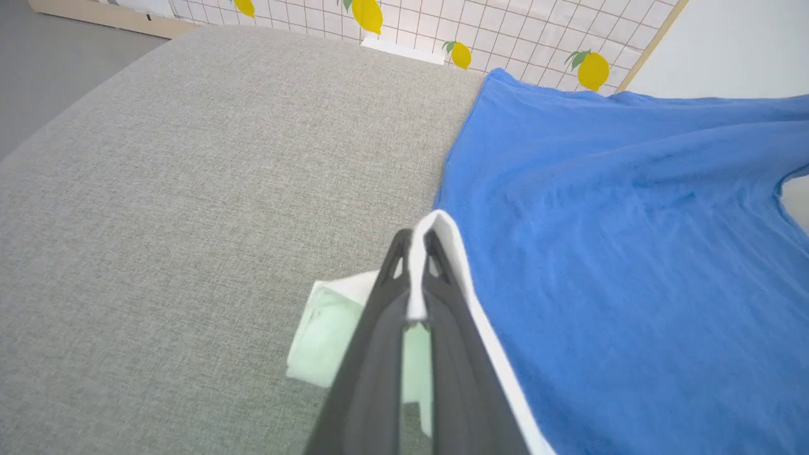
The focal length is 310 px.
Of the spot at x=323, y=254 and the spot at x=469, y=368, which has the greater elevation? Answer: The spot at x=469, y=368.
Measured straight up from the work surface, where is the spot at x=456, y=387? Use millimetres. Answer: 97 mm.
